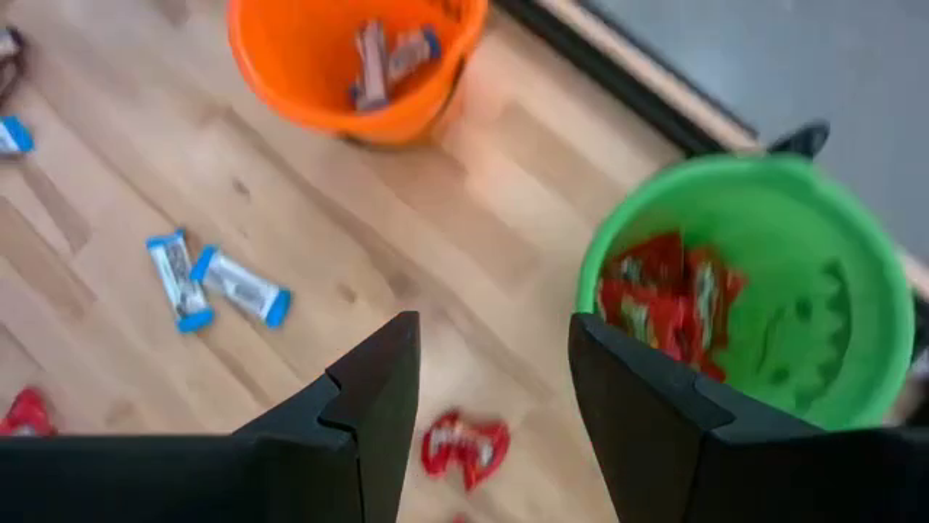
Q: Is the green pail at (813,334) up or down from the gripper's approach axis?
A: down
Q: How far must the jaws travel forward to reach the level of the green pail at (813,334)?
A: 15.8 cm
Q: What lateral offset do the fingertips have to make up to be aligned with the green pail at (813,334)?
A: 20.6 cm right
